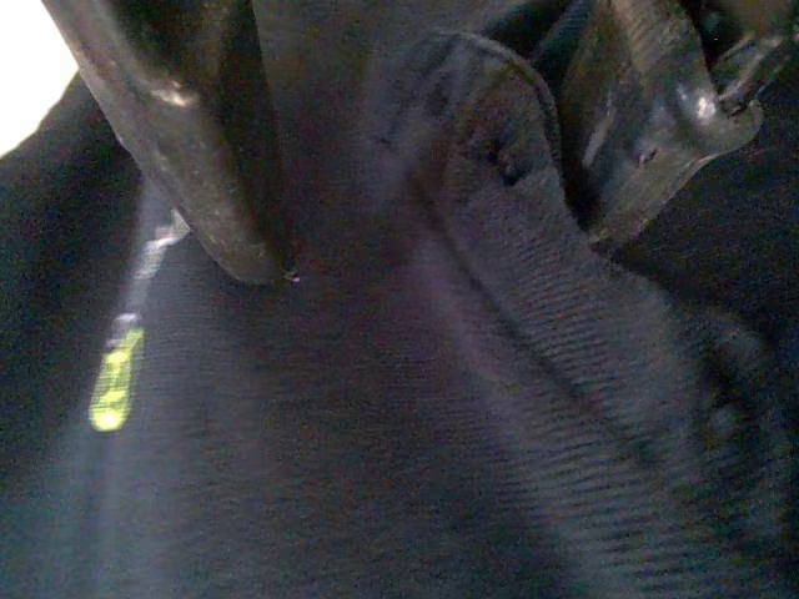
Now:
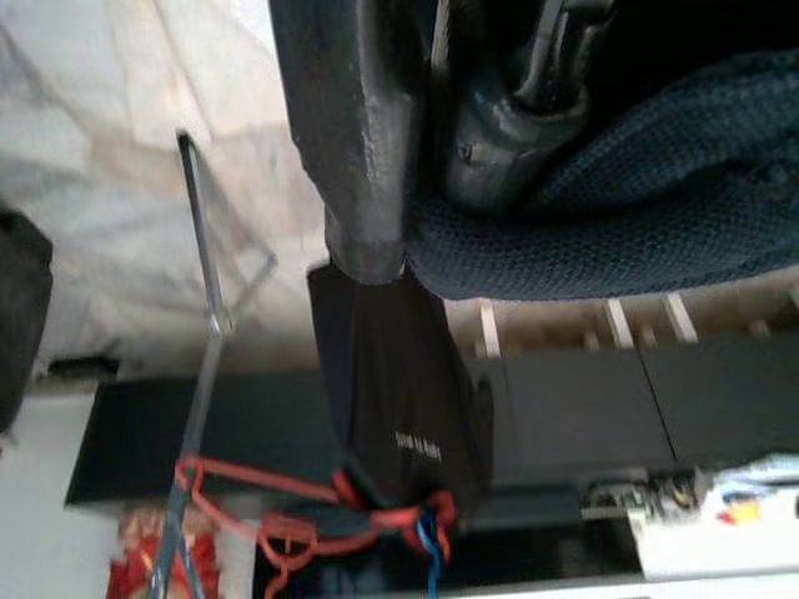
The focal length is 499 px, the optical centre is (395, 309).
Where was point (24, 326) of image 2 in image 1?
out of view
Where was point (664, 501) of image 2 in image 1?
out of view
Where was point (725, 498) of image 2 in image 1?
out of view
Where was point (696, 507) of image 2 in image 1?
out of view
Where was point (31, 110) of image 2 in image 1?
out of view
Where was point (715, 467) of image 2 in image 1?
out of view
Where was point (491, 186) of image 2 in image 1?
on the gripper
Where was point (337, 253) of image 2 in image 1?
on the gripper
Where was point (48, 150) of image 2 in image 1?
out of view
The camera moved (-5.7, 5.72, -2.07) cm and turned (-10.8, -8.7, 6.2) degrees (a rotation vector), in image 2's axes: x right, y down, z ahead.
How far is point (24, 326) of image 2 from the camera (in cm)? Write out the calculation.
In image 1: out of view, so can't triangulate
Depth by eye: about 104.7 cm
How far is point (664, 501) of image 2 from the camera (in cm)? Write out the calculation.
In image 1: out of view, so can't triangulate
Depth by eye: about 140.6 cm
